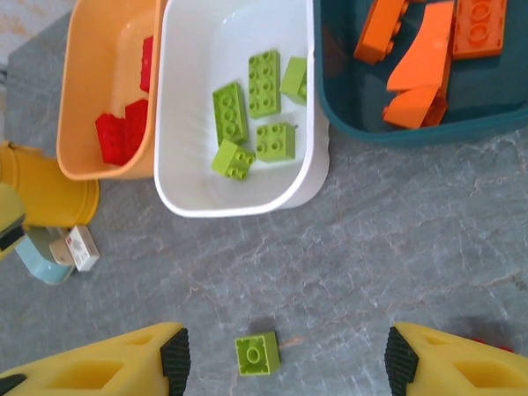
If you number the objects in this photo along a horizontal line so that the orange lego at (418, 108) gets a larger number than the green brick at (257, 350), do you start counting from the left or right?

left

Which of the orange lego at (418, 108) or the green brick at (257, 350) does not have the other one to its left, from the camera's view?

the green brick

